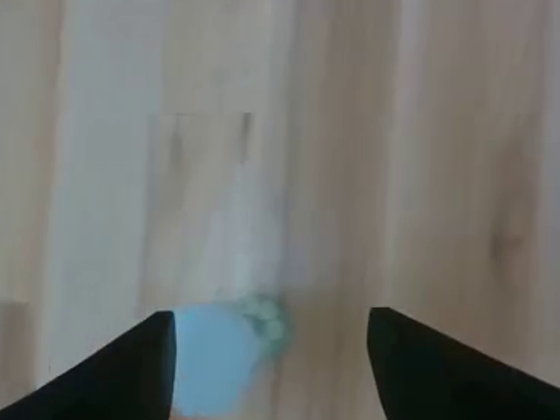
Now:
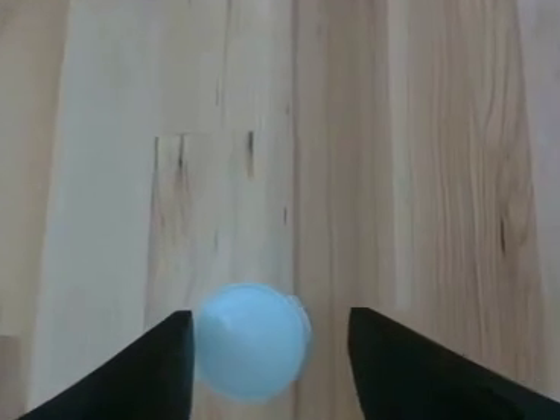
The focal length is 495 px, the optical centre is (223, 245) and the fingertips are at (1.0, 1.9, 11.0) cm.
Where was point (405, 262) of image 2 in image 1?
[395, 256]
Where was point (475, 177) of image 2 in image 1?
[476, 175]
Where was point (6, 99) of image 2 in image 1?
[10, 66]
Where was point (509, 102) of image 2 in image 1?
[524, 97]
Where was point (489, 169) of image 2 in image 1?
[492, 168]
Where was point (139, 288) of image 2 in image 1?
[135, 267]
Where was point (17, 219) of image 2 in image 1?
[24, 191]
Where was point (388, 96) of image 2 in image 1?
[394, 84]
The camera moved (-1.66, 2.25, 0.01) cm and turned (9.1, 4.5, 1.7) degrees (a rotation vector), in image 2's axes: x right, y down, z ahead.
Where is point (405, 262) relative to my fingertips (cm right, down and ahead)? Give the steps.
Match in image 1: (395, 256)
Lens distortion: small
With the camera's turn undone = (395, 256) rotated by (-9.1, -4.5, -1.7) degrees = (356, 330)
Parallax in y = 330 − 262 = 68 px
Pixels from centre = 330 − 245 = 85 px
Depth = (focal length × move down − pixels from centre × move ahead) / parallax = (495 × 2.25 − 85 × 0.01) / 68 = (1113.75 − 0.85) / 68 = 1112.9 / 68 = 16.4 cm
Right of the camera = (x − centre x) × depth / focal length = (405 − 223) × 16.4 / 495 = 6.0 cm
Down from the camera = (y − centre y) × depth / focal length = (262 − 245) × 16.4 / 495 = 0.6 cm
From the fingertips = (right, down, depth) − fingertips = (6.0, 0.6, 16.4) − (1.0, 1.9, 11.0) = (5.0, -1.3, 5.4) cm
Between the fingers? no
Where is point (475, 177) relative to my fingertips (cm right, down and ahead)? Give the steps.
Match in image 1: (476, 175)
Lens distortion: small
With the camera's turn undone = (476, 175) rotated by (-9.1, -4.5, -1.7) degrees = (425, 249)
Parallax in y = 249 − 177 = 72 px
Pixels from centre = 249 − 245 = 4 px
Depth = (focal length × move down − pixels from centre × move ahead) / parallax = (495 × 2.25 − 4 × 0.01) / 72 = (1113.75 − 0.04) / 72 = 1113.71 / 72 = 15.5 cm
Right of the camera = (x − centre x) × depth / focal length = (475 − 223) × 15.5 / 495 = 7.9 cm
Down from the camera = (y − centre y) × depth / focal length = (177 − 245) × 15.5 / 495 = -2.1 cm
From the fingertips = (right, down, depth) − fingertips = (7.9, -2.1, 15.5) − (1.0, 1.9, 11.0) = (6.9, -4.0, 4.5) cm
Between the fingers? no
